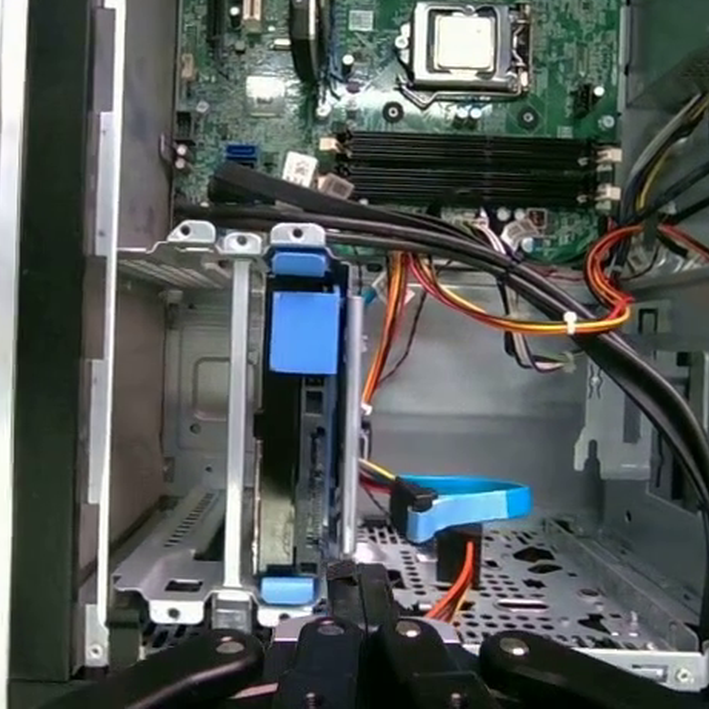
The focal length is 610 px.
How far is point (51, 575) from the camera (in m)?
0.18
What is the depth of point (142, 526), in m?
0.28
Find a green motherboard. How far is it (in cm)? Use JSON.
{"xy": [245, 97], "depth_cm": 33.5}
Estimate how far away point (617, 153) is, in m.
0.32
